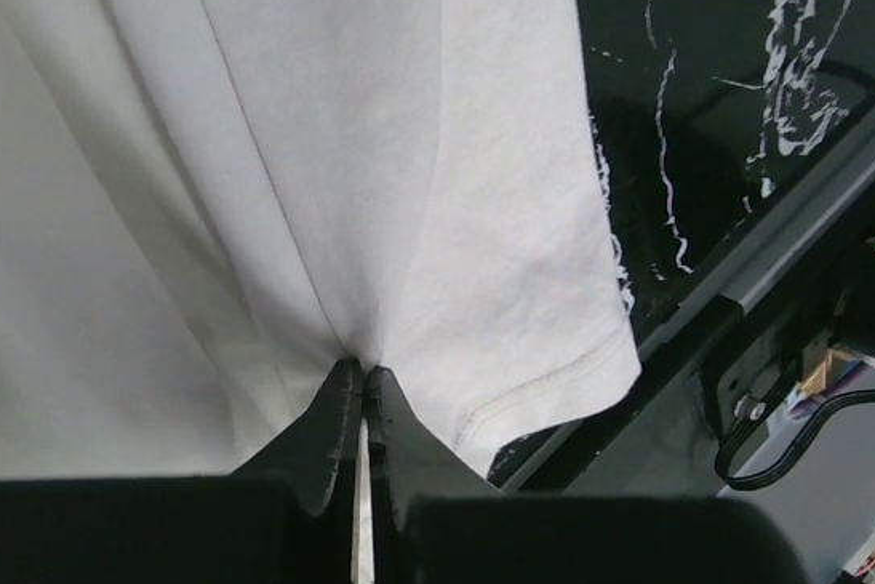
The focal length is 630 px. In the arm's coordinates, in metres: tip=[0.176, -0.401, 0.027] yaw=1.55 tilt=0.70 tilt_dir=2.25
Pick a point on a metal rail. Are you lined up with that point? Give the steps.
Metal rail: pixel (757, 274)
Going straight down, the gripper lands at: (325, 348)
Gap right in the picture ≈ 0.208 m
Gap up in the picture ≈ -0.021 m (as if seen from straight overhead; perspective puts the point's pixel above the landing spot)
Picture right, in the arm's axes = (cos(yaw), sin(yaw)) = (cos(1.55), sin(1.55)) = (0.021, 1.000)
Picture up, in the arm's axes = (-sin(yaw), cos(yaw)) = (-1.000, 0.021)
Move = gap right × picture right + gap up × picture up = 0.208 × (0.021, 1.000) + (-0.021) × (-1.000, 0.021) = (0.025, 0.208) m
New position = tip + move = (0.176, -0.401) + (0.025, 0.208) = (0.201, -0.193) m
Length of the move = √(0.025² + 0.208²) = 0.209 m
Lined up (within 0.02 m)? 0.209 ≥ 0.02, so no
